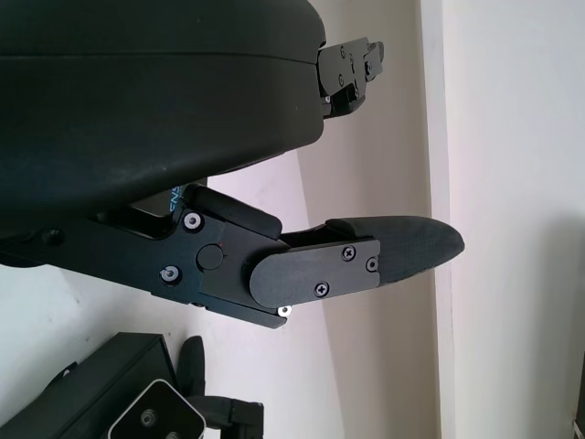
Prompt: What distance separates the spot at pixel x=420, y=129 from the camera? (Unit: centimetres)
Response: About 48.6 centimetres from the camera.

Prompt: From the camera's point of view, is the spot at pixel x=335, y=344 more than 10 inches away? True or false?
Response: True.

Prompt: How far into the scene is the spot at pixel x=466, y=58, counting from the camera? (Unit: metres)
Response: About 0.446 metres.

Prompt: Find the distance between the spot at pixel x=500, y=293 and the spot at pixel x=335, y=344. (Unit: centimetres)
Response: About 28.5 centimetres, straight-line.

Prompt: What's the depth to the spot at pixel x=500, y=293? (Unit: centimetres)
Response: Close to 54.1 centimetres.

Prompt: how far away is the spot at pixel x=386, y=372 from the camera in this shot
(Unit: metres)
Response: 0.646 metres or so.

